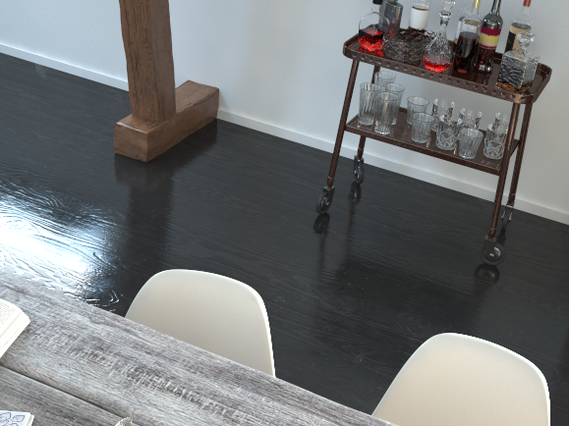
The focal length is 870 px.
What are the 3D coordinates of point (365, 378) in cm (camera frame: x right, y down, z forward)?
(26, 54, 280)

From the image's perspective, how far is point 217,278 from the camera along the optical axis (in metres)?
1.82

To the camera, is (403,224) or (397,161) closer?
(403,224)

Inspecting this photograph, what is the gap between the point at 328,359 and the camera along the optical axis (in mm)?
2865

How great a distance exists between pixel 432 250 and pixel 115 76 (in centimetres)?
203

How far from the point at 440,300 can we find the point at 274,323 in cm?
65

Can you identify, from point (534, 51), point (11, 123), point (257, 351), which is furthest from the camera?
point (11, 123)

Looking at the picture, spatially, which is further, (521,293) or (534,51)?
(534,51)

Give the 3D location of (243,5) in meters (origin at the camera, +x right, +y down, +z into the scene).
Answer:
(-0.19, -0.96, 4.08)

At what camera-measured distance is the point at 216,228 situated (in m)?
3.51

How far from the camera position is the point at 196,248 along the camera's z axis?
3.37 m

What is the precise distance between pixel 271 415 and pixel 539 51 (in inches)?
99.1

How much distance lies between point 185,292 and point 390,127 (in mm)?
1818

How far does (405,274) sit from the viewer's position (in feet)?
11.0

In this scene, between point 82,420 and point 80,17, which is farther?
point 80,17

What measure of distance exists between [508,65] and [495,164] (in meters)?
0.41

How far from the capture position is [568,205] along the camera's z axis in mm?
3774

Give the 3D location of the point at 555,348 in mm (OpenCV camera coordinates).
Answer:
(957, 480, 3021)

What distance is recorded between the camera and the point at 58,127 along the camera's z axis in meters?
4.15

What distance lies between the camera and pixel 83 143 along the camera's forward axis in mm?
4031

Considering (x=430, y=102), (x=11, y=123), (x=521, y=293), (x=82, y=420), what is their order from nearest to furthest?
1. (x=82, y=420)
2. (x=521, y=293)
3. (x=430, y=102)
4. (x=11, y=123)

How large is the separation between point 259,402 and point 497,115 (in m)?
2.26

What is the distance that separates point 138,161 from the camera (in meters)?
3.93
